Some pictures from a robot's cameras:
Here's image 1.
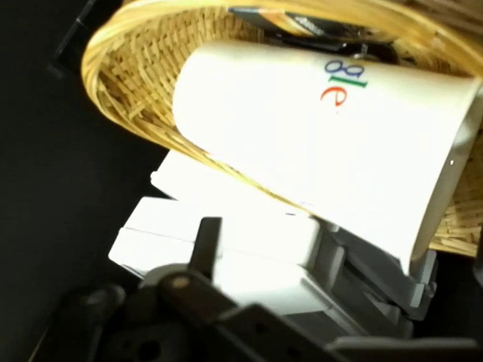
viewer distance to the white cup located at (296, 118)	19.9 cm
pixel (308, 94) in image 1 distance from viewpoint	19.9 cm
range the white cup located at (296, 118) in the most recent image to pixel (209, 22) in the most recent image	8.0 cm
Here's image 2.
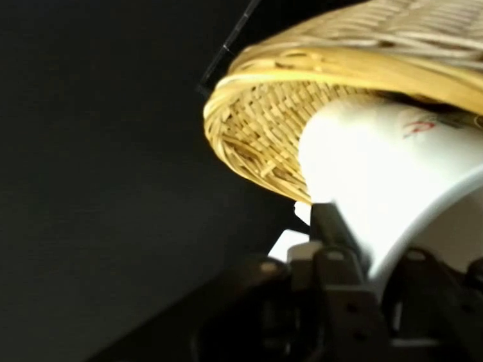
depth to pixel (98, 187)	47.3 cm
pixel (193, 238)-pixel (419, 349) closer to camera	pixel (419, 349)
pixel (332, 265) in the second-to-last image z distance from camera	31.6 cm
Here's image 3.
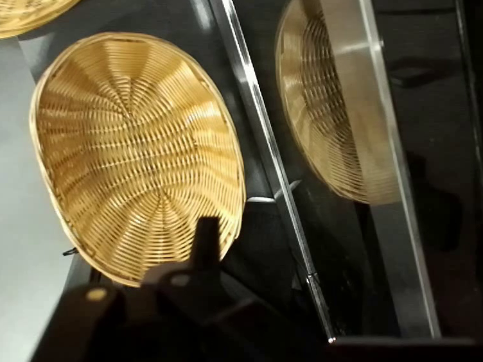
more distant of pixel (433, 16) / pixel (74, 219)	pixel (74, 219)
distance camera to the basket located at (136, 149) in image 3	45.2 cm
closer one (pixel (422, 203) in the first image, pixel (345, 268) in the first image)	pixel (422, 203) in the first image
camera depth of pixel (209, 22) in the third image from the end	24.3 cm
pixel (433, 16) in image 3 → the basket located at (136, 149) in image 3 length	35.0 cm
